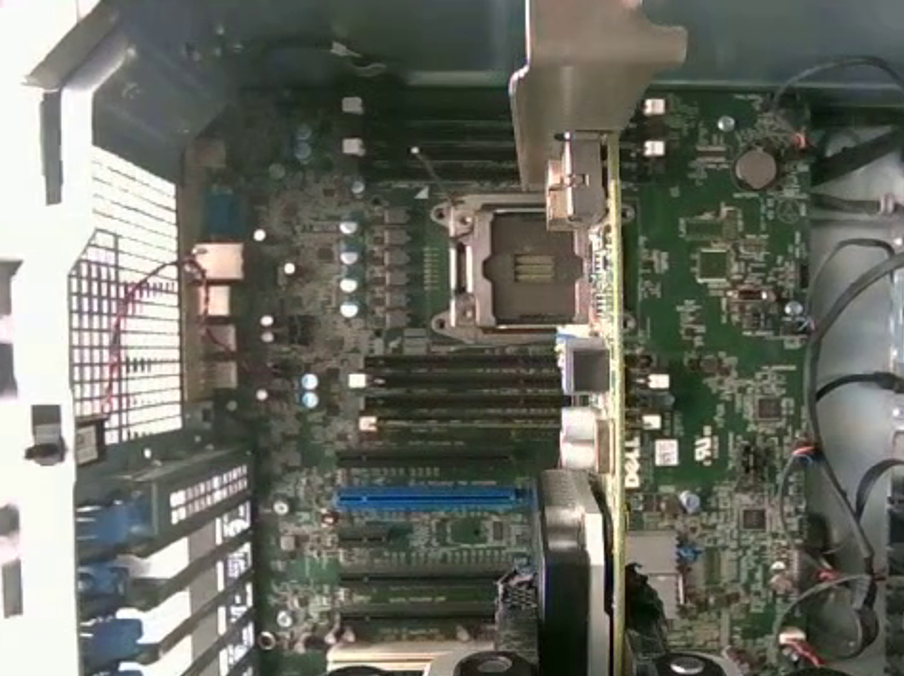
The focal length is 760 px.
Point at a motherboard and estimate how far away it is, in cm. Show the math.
Location: (402, 403)
Endpoints: (218, 396), (798, 363)
Size in pixels = √((798 - 218)² + (396 - 363)²) = 581 px
True size ≈ 29.5 cm
Distance from the camera = focal length · true size / size in pixels = 760 · 29.5 / 581 = 38.6 cm
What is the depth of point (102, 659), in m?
0.26
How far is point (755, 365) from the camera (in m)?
0.39
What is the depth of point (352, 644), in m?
0.38
